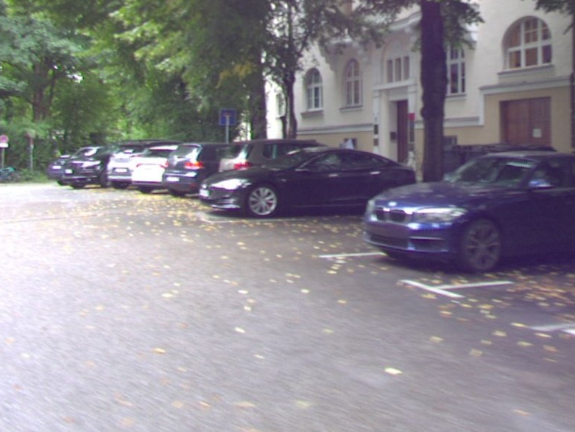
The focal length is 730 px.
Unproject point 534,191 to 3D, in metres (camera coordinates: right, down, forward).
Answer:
(3.01, -0.27, 8.63)

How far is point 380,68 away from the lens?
30.1 m

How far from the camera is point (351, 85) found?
110 feet

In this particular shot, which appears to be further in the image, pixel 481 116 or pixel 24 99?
pixel 24 99

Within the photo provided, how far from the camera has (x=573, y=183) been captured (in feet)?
33.2

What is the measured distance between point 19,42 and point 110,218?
33.8 m

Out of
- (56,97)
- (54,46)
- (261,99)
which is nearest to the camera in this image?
(261,99)

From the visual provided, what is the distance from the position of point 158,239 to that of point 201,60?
22.9 ft

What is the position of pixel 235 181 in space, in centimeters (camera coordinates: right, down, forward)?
(-98, -67, 1478)

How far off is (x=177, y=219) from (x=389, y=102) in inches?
669

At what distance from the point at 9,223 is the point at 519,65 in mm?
17382

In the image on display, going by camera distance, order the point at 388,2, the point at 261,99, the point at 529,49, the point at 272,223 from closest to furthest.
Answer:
the point at 272,223
the point at 388,2
the point at 529,49
the point at 261,99

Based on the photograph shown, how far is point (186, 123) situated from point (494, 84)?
44.0ft

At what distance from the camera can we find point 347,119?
3304 cm

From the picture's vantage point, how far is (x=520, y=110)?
73.6 ft

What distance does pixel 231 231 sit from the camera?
12.7 m

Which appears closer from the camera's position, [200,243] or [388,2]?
[200,243]

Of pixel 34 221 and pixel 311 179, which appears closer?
pixel 34 221

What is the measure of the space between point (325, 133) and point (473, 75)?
454 inches

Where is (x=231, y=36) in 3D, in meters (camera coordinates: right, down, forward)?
(-1.02, -3.23, 13.62)

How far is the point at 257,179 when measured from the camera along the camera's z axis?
48.6 ft

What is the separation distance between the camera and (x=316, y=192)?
1533 cm

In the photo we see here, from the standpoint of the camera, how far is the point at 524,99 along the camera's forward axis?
2192 cm
